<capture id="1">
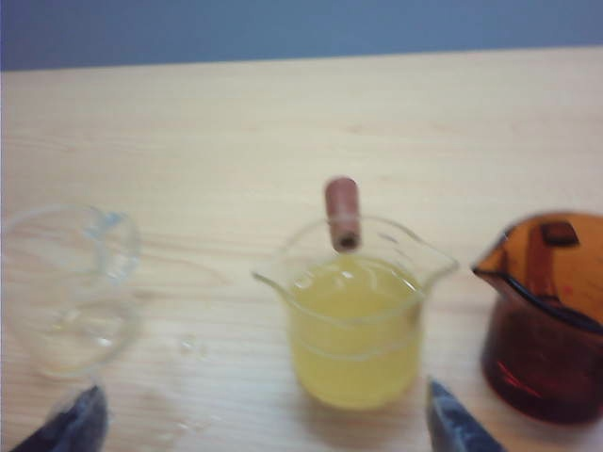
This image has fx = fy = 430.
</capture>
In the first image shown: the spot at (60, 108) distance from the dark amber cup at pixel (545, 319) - 51.5 cm
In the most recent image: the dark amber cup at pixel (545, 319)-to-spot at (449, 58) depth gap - 35.5 cm
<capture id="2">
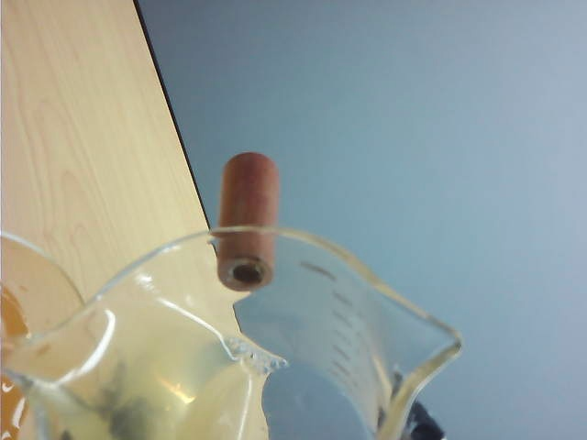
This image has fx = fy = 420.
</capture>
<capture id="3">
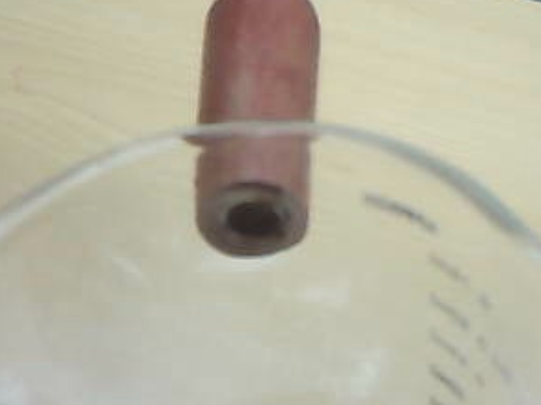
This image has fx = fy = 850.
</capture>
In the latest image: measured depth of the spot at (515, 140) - 39.8 cm
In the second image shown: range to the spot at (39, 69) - 38.0 cm
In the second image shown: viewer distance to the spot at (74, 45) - 42.9 cm
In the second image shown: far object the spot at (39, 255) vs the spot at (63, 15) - the spot at (63, 15)
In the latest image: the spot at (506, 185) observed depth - 37.4 cm
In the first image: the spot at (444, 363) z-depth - 18.5 cm
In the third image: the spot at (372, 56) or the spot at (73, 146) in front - the spot at (73, 146)
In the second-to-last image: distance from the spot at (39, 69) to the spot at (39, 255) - 17.7 cm
